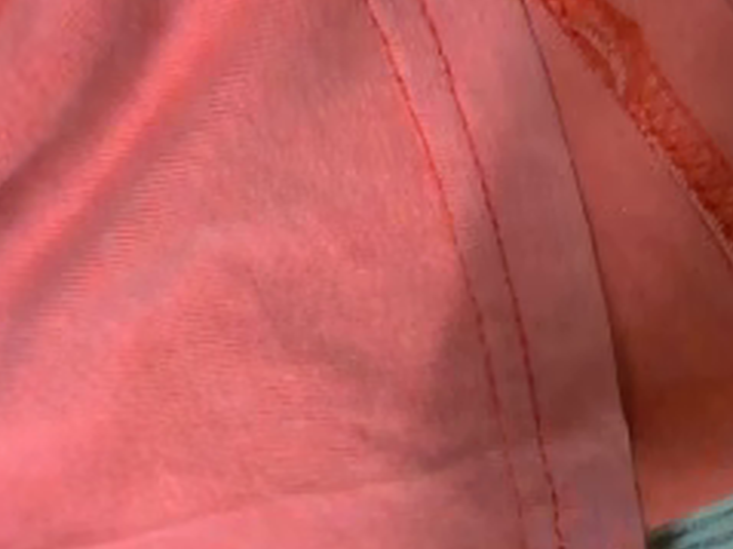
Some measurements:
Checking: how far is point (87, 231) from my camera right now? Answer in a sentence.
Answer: Measured from the camera, point (87, 231) is 6.4in away.
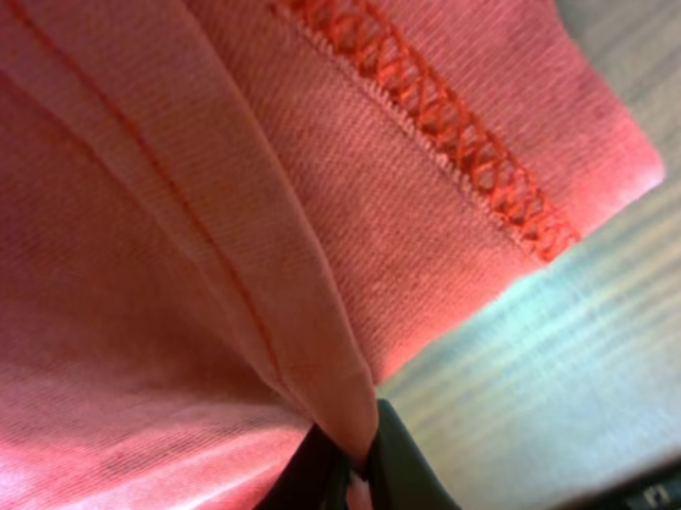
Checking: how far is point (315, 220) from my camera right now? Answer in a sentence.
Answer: Measured from the camera, point (315, 220) is 2.8in away.
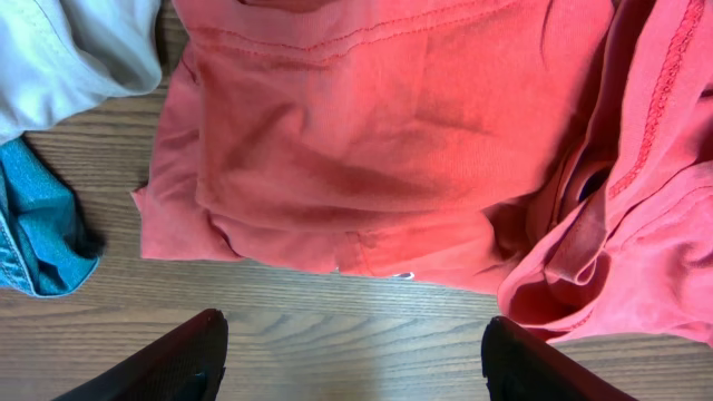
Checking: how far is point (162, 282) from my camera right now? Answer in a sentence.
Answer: Measured from the camera, point (162, 282) is 9.6in away.
